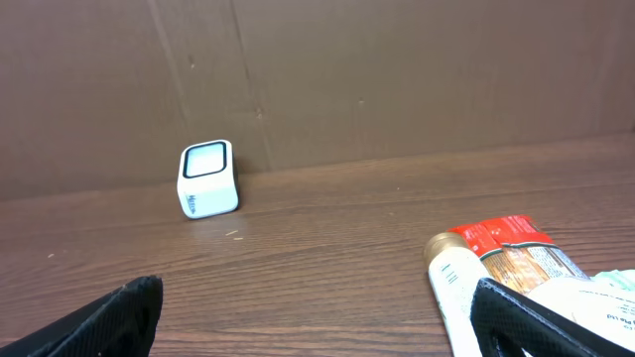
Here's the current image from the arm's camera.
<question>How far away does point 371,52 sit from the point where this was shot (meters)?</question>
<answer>Roughly 0.547 meters.</answer>
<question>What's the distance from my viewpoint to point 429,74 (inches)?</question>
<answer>Maybe 21.8 inches.</answer>
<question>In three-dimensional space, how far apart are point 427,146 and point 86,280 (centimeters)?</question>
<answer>Straight line: 58.3 centimeters.</answer>
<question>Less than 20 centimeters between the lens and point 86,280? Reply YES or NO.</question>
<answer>NO</answer>
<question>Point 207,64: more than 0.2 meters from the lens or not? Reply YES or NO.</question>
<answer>YES</answer>
